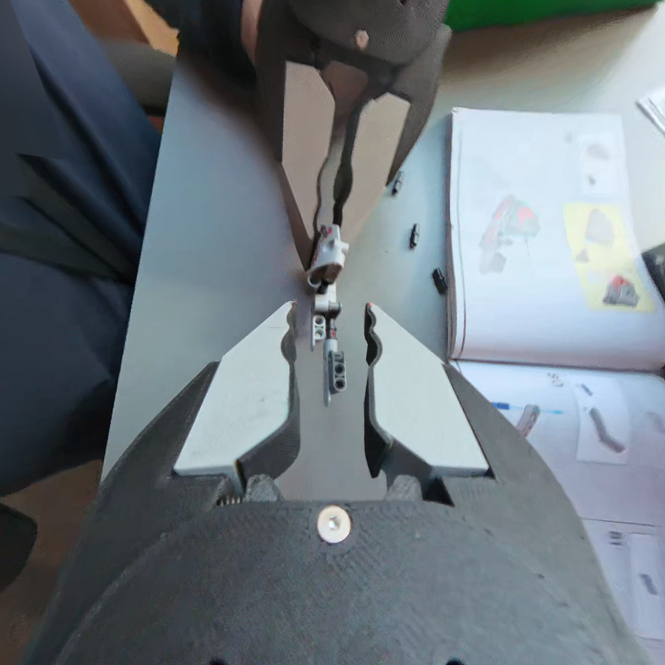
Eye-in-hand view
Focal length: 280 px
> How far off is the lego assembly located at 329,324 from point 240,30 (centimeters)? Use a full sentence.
The distance separating point 240,30 and the lego assembly located at 329,324 is roughly 21.1 cm.
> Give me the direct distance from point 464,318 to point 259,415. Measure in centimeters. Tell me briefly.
Point 464,318 and point 259,415 are 14.9 cm apart.
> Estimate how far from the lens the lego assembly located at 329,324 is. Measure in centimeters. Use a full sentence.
The distance between the lens and the lego assembly located at 329,324 is 16.3 cm.
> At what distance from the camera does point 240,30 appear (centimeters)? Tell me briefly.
The camera sees point 240,30 at a depth of 19.0 cm.
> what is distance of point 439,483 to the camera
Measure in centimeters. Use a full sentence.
Seen from the camera, point 439,483 lies at a depth of 6.2 cm.
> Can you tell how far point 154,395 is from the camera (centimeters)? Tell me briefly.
The image puts point 154,395 at a depth of 19.8 cm.
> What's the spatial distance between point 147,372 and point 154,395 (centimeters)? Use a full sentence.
The real-world distance between point 147,372 and point 154,395 is approximately 1.8 cm.
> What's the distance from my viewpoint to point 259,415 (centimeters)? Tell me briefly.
The distance between the lens and point 259,415 is 7.5 cm.
